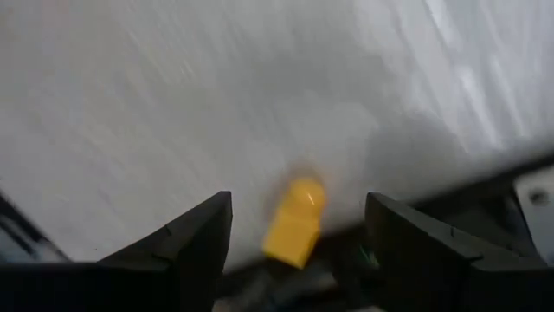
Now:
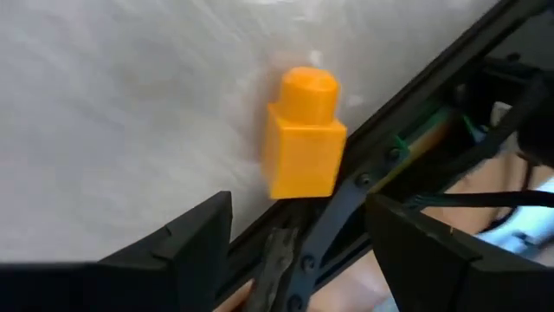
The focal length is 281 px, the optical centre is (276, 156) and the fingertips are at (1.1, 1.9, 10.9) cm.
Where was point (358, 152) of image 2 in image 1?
[330, 247]
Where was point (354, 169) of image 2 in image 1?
[325, 256]
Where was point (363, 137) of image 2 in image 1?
[339, 239]
